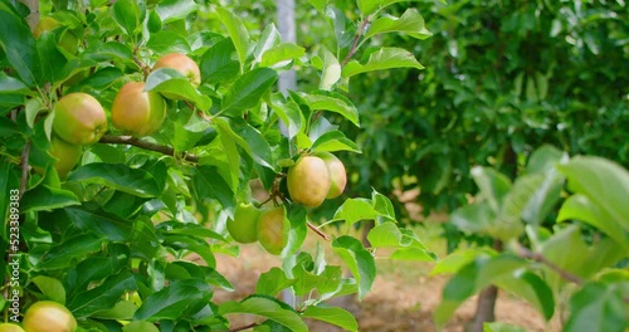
what depth is the green apple at (137, 110) at
Answer in meters. Roughly is fine. Number only.
1.4
what depth is the tree branch at (145, 146) at
Answer in meters. Roughly is fine. Number only.
1.6
what depth is the green leaf at (117, 179) at
Answer in meters. Roughly is fine. Number only.
1.5
what depth is the surface at (517, 200) at
Answer in meters. Roughly is fine. Number only.
1.0
what depth is the surface at (121, 279) at
Answer in meters. Roughly is fine. Number only.
1.6
what depth is the surface at (87, 244) at
Answer in meters. Roughly is fine. Number only.
1.5
distance camera the surface at (545, 174)
Answer in meters. Roughly is fine. Number only.
1.0
